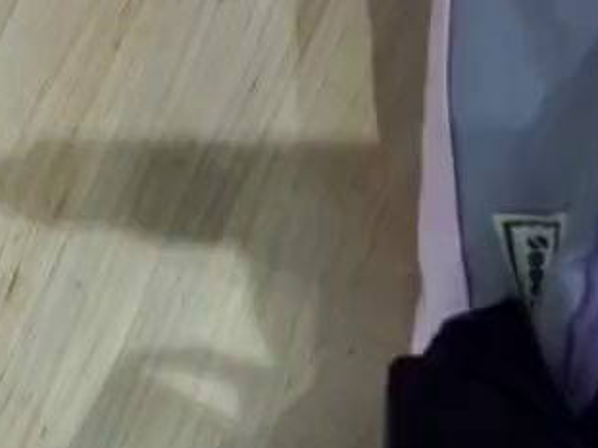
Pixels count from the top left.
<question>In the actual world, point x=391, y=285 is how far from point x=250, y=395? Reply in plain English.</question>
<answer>Roughly 6.5 cm in a straight line.</answer>
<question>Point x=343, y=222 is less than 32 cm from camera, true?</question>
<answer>Yep</answer>
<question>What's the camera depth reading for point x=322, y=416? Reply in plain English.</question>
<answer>That's 25.2 cm.</answer>
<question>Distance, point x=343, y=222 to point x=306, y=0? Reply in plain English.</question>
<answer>About 8.0 cm apart.</answer>
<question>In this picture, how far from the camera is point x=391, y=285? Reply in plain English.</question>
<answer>The camera is 25.7 cm from point x=391, y=285.</answer>
